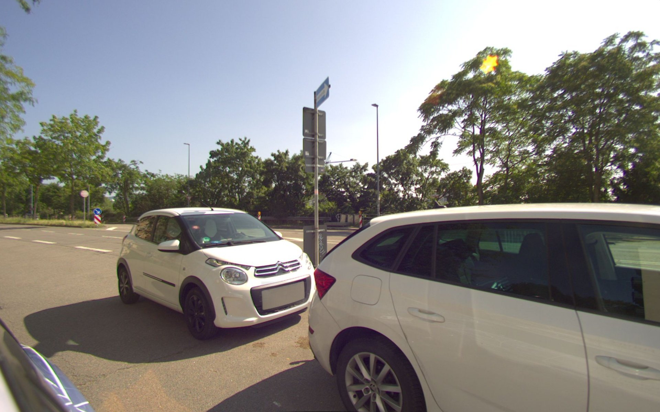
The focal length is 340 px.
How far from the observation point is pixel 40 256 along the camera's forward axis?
11.7 meters

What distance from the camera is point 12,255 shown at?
1219cm

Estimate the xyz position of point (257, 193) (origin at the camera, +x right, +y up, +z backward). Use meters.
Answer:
(-7.46, 1.20, -38.30)

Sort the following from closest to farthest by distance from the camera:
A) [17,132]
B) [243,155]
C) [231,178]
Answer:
[17,132] → [243,155] → [231,178]

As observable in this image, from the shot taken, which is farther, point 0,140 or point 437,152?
point 437,152

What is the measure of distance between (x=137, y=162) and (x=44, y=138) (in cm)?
2684

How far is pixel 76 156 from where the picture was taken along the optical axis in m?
33.2

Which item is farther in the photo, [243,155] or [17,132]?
[243,155]

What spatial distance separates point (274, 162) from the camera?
36846 millimetres

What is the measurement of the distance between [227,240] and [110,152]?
3818 cm

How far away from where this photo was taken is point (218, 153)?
44.9 m

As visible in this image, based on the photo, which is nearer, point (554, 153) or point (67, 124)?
point (554, 153)

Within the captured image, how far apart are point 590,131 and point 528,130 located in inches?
228

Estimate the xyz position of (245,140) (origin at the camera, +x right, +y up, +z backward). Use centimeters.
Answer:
(-976, 775, -4233)

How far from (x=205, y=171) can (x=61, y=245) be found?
1256 inches

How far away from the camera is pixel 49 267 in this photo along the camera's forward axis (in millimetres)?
9374

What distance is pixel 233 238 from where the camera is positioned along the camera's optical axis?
19.0ft

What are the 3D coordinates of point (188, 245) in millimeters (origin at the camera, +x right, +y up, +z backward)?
(-2100, -615, -5293)

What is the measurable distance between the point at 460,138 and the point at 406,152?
21.5 ft

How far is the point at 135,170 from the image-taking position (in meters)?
59.1

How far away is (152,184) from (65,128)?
18.6m

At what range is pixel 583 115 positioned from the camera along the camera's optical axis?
21786mm

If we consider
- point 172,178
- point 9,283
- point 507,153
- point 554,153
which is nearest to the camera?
point 9,283
